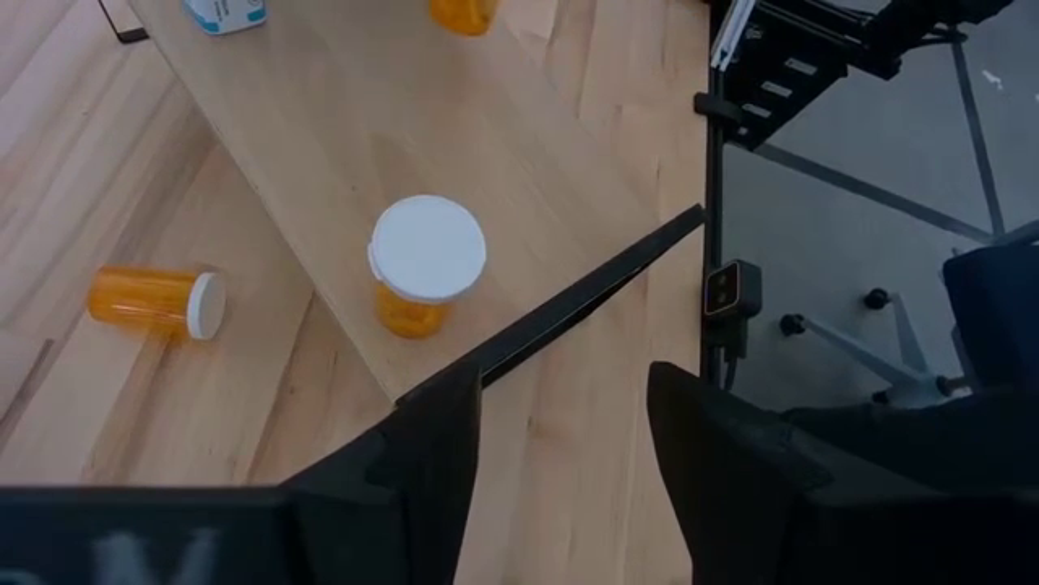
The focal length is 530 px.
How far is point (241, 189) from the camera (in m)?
0.412
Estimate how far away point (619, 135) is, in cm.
54.8
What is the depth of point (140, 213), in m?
0.384
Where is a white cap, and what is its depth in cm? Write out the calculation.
Location: (427, 249)
Edge pixels: (374, 231), (483, 268)
Size in the image = sqrt((483 - 374)**2 + (268 - 231)**2) = 115 px
Physical size ~ 4.5 cm
Depth = focal length * physical size / size in the image = 530 * 4.5 / 115 = 20.7 cm
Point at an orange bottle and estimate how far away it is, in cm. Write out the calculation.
Location: (164, 301)
Edge pixels: (154, 329), (158, 269)
Size in the image = sqrt((158 - 154)**2 + (329 - 269)**2) = 60 px
Physical size ~ 3.9 cm
Depth = focal length * physical size / size in the image = 530 * 3.9 / 60 = 34.5 cm
